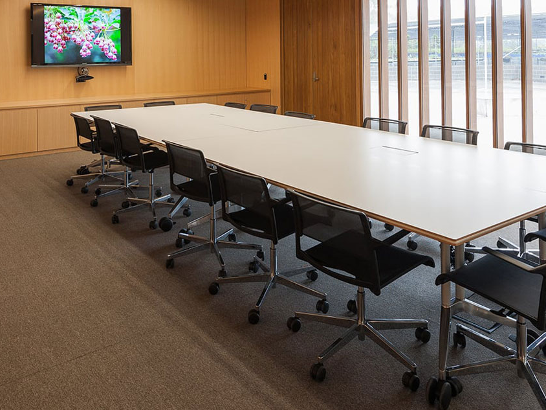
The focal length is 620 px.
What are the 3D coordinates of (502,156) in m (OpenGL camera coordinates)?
(1.47, 0.31, -4.07)

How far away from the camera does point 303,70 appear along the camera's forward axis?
31.9ft

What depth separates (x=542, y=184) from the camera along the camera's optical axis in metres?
3.20

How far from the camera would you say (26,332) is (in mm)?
3080

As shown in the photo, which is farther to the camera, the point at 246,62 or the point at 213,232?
the point at 246,62

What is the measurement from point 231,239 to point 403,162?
131 centimetres

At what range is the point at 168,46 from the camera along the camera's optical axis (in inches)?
389

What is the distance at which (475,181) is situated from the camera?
3306mm

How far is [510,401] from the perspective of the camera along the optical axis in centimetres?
253

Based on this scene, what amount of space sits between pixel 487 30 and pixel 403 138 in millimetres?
3086

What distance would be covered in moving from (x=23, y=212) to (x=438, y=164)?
11.9ft

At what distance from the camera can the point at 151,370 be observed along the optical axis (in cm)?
273

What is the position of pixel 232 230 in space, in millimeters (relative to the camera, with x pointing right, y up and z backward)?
(-292, -185, -4432)

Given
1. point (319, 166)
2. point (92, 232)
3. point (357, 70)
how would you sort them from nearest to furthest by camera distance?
point (319, 166) < point (92, 232) < point (357, 70)

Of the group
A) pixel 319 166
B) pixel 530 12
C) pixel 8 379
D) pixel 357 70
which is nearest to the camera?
pixel 8 379

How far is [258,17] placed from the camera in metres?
10.5

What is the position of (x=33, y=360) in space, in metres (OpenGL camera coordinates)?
(-1.11, -0.72, -2.80)

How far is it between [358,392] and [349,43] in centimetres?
698

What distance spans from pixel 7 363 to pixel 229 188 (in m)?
1.44

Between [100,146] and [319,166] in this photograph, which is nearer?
[319,166]

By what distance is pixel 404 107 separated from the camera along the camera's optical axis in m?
8.22

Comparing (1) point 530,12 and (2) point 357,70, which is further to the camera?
(2) point 357,70

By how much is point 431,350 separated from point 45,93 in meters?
7.42
